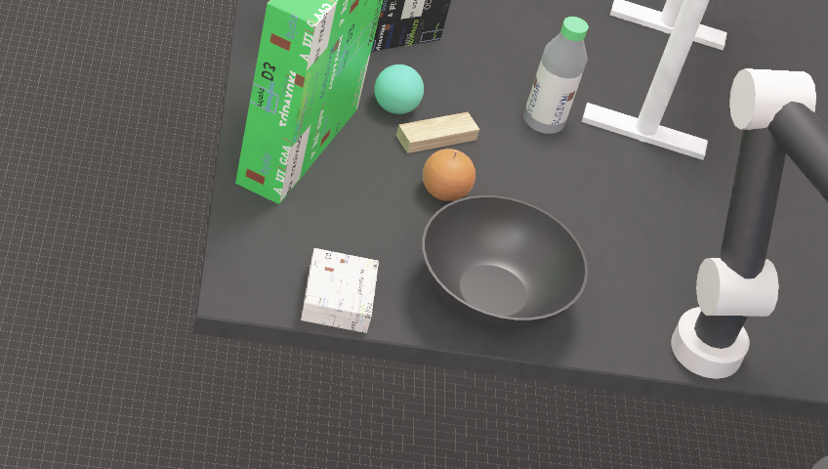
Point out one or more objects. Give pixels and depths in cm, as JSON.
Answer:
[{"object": "box", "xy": [340, 290], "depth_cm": 187.1}, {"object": "bottle", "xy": [558, 78], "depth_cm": 210.5}]

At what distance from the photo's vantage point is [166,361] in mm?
2802

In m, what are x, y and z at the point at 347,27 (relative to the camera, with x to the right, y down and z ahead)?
(-0.074, -0.228, 1.918)

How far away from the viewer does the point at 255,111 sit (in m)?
1.914

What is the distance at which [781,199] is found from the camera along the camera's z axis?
216.8 centimetres

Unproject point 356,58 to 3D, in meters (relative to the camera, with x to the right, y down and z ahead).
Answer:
(-0.066, -0.204, 2.016)

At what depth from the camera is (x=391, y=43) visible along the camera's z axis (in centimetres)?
221.5

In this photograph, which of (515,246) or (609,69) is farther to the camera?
(609,69)

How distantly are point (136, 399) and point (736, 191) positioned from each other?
1.229 meters

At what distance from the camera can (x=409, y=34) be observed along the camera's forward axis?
87.37 inches

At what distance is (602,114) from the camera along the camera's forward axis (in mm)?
2196

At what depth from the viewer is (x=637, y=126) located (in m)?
2.188

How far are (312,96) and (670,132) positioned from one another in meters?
0.520

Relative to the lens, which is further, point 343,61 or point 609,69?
point 609,69

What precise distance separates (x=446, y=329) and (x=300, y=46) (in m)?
0.348

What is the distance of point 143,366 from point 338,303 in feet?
3.283

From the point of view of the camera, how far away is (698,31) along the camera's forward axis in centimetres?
236.0

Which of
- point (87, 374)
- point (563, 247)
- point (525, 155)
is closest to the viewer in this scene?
point (563, 247)
